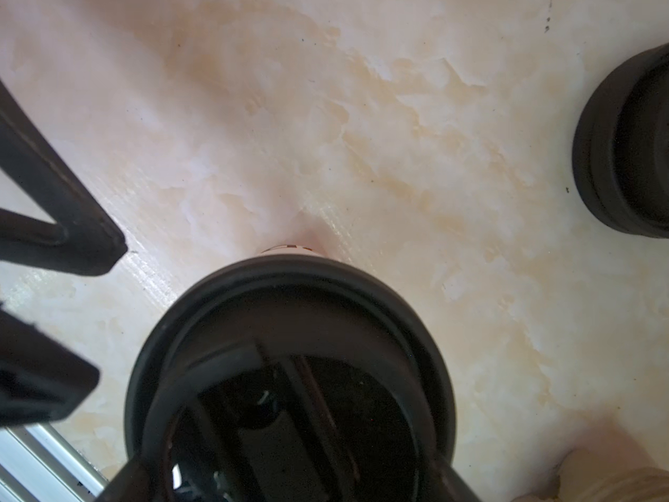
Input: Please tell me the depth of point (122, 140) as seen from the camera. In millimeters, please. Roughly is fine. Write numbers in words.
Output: One hundred seventy-three millimetres
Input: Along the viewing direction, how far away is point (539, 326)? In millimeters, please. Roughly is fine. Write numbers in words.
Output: Two hundred twenty-four millimetres
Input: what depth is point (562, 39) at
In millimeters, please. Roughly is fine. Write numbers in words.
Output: One hundred ninety-eight millimetres
